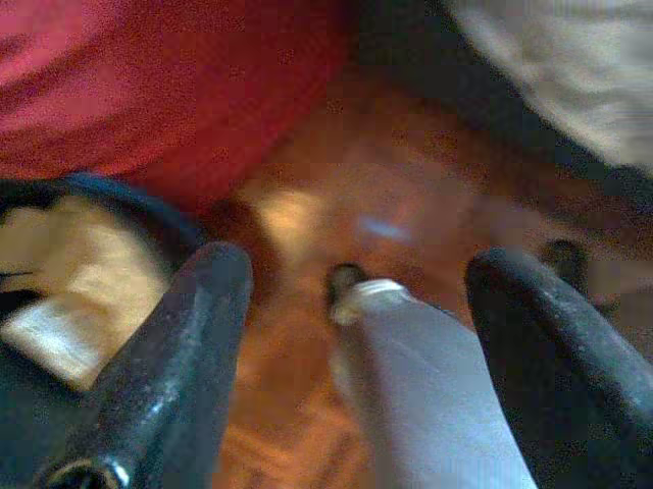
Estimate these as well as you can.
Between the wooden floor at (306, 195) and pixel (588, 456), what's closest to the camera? Pixel (588, 456)
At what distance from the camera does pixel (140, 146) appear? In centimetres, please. 34.0 cm
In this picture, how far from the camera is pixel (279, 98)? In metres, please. 0.477 m
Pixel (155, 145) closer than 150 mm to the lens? No
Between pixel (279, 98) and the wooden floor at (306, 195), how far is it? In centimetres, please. 17.3 cm
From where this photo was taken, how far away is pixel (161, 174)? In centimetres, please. 39.1 cm
